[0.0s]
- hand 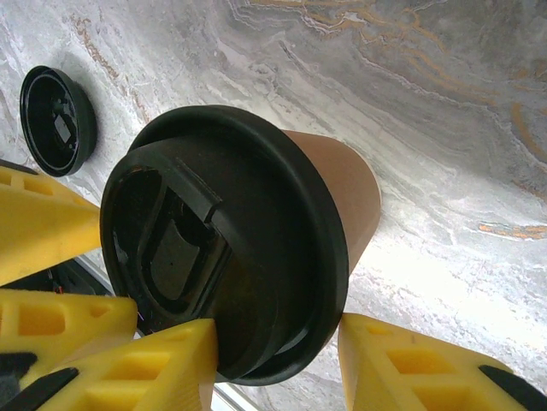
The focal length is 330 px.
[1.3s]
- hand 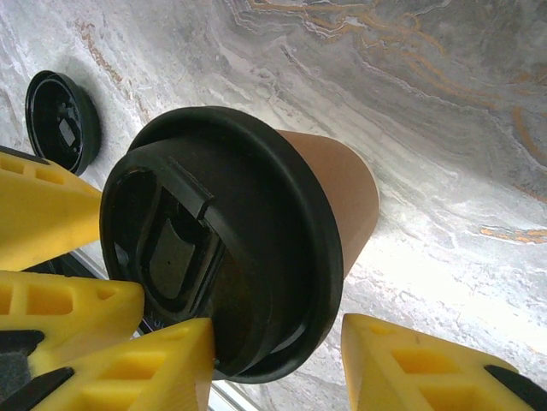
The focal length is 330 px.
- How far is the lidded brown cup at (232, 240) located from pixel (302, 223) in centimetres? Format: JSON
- {"result_cm": 1.9}
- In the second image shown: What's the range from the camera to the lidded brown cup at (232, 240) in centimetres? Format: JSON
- {"result_cm": 7.3}
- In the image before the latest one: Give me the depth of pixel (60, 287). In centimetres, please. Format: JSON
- {"result_cm": 37.2}
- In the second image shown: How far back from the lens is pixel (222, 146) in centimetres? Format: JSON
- {"result_cm": 8.7}
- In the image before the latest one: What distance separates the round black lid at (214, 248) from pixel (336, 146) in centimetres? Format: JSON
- {"result_cm": 8.4}
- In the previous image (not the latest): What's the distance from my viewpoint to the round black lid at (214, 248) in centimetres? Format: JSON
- {"result_cm": 8.7}
